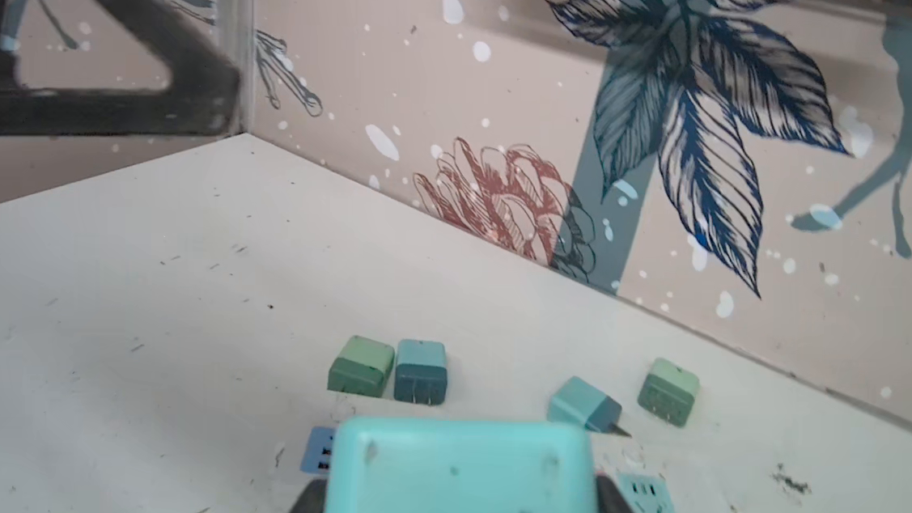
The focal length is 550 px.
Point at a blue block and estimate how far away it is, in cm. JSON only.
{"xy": [583, 408], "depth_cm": 42.7}
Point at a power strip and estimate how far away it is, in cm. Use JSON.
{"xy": [669, 485], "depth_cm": 37.4}
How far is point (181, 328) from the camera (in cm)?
46.5
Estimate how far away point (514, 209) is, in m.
0.707
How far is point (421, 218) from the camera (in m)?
0.706
